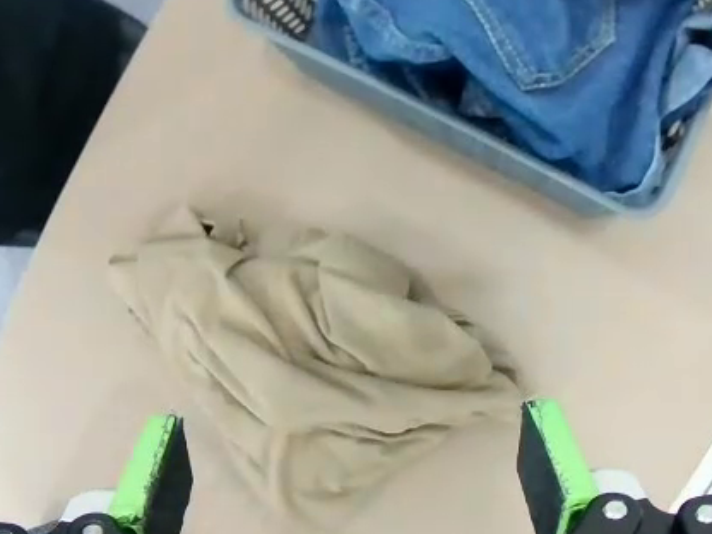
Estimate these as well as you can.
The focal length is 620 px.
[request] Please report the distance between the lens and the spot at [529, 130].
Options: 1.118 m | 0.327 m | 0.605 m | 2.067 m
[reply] 0.327 m
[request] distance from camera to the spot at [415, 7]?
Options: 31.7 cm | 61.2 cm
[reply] 31.7 cm
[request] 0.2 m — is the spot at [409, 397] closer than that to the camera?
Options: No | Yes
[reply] No
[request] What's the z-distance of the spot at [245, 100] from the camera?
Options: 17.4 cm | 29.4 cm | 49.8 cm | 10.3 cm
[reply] 49.8 cm
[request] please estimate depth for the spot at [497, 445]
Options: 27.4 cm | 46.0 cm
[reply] 46.0 cm
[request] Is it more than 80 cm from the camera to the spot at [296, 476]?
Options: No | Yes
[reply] No
